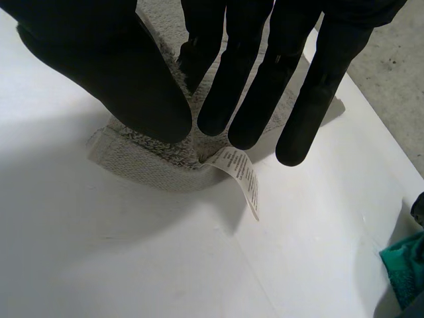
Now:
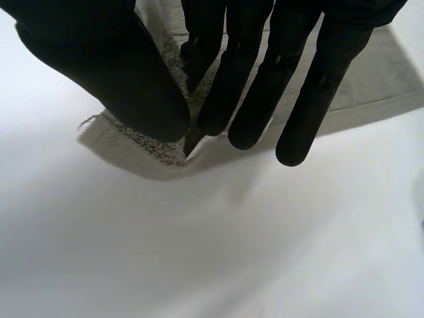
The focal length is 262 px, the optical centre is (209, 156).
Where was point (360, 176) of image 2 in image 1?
[299, 278]
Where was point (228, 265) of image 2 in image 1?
out of view
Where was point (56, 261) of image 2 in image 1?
out of view
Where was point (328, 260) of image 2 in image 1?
out of view
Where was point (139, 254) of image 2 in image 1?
out of view
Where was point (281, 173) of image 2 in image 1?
[199, 306]
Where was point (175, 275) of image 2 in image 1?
out of view
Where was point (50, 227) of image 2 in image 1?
out of view
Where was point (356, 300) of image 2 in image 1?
out of view
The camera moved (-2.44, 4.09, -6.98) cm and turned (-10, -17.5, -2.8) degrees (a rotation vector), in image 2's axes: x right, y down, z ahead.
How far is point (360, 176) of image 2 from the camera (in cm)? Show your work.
In image 1: (299, 278)
Lens distortion: small
With the camera's turn undone = (299, 278) rotated by (10, 17.5, 2.8) degrees = (386, 247)
Parallax in y = 247 − 176 = 71 px
Pixels from centre = 247 − 156 = 91 px
Depth = (focal length × move down − pixels from centre × move ahead) / parallax = (262 × 4.09 − 91 × (-6.98)) / 71 = (1071.58 − (-635.18)) / 71 = 1706.76 / 71 = 24.0 cm
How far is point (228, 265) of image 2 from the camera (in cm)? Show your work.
In image 1: out of view, so can't triangulate
Depth ≈ 18.5 cm
